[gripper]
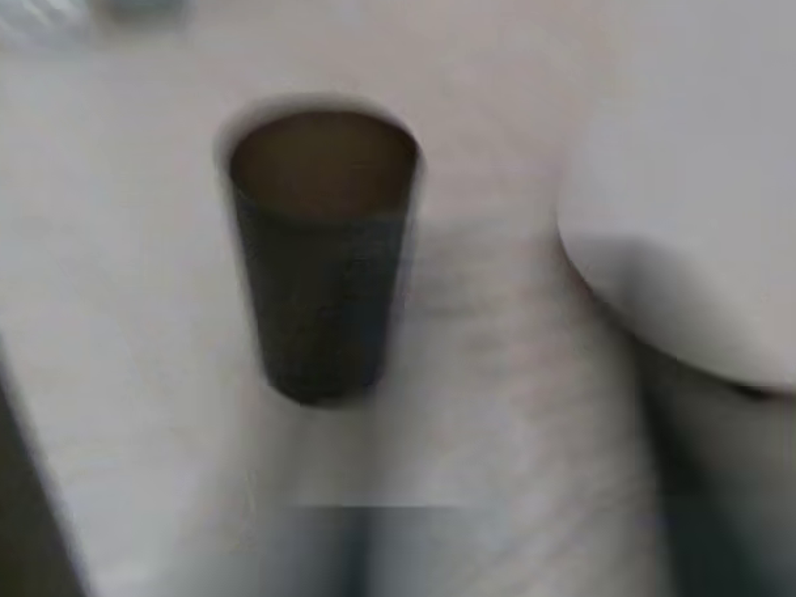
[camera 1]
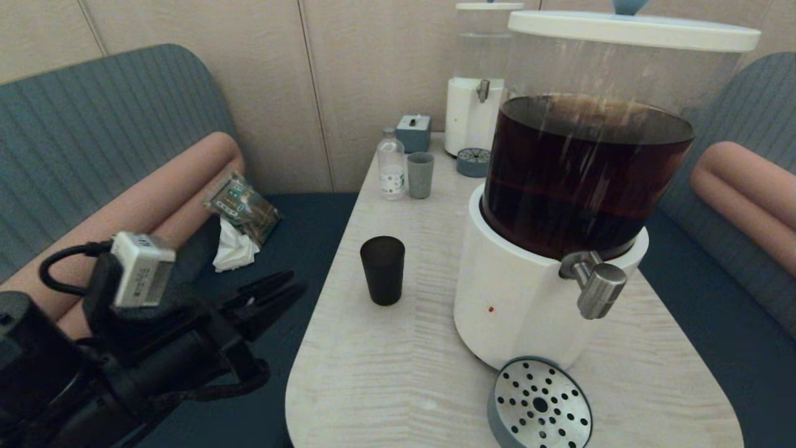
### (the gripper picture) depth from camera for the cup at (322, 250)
309 millimeters

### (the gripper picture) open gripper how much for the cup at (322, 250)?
63 millimeters

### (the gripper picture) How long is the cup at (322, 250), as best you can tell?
129 millimeters

